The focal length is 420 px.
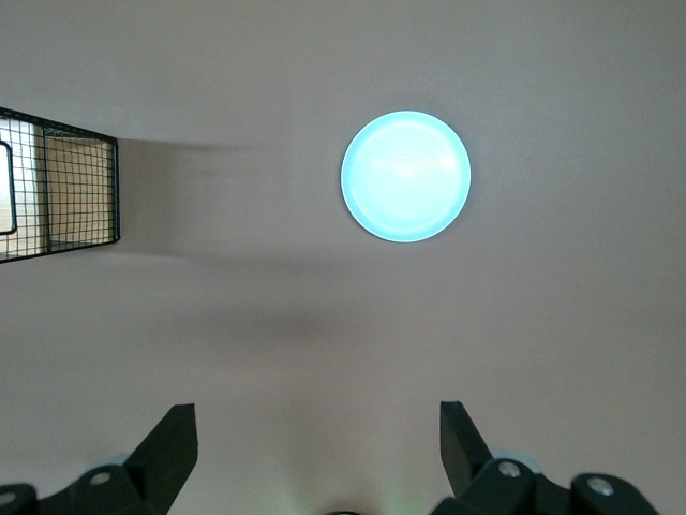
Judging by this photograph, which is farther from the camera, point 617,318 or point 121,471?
point 617,318

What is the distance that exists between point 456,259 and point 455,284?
0.039 meters

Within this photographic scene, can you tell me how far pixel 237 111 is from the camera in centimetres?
60.5

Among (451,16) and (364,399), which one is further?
(364,399)

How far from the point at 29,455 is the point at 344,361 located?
1.878 ft

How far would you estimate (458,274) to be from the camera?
62.5cm

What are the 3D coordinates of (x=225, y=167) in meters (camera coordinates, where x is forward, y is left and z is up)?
(0.618, 0.179, 0.136)

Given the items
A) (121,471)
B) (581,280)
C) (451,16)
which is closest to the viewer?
(121,471)

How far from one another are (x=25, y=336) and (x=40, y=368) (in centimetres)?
5.9

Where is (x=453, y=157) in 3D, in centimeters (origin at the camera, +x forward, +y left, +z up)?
(59.6, -15.6, 14.7)

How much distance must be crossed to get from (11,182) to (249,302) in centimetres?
32.9

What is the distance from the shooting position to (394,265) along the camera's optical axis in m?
0.628

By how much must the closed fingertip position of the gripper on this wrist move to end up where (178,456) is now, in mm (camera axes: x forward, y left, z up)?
(-30, 44, -4)

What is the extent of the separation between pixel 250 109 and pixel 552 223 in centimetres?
47.3

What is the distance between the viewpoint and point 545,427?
653mm

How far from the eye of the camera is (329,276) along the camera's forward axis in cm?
63.5

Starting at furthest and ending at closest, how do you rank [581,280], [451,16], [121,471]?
[581,280] → [451,16] → [121,471]

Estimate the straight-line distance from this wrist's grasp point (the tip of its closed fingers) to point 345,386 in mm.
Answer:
517

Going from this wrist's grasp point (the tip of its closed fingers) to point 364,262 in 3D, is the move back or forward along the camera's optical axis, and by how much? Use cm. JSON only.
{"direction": "forward", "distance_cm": 46.6}

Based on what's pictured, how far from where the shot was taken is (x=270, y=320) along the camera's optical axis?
2.132 ft

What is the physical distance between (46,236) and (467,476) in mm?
550

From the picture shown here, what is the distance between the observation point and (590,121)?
22.94 inches

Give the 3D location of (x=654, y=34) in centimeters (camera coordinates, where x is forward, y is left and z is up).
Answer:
(56.2, -42.1, 30.6)

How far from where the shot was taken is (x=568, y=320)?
0.626m

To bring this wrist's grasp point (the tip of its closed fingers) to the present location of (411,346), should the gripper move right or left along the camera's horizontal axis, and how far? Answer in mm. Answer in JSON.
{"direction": "right", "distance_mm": 112}

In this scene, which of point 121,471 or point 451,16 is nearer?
point 121,471

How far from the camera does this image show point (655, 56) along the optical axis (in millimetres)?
566
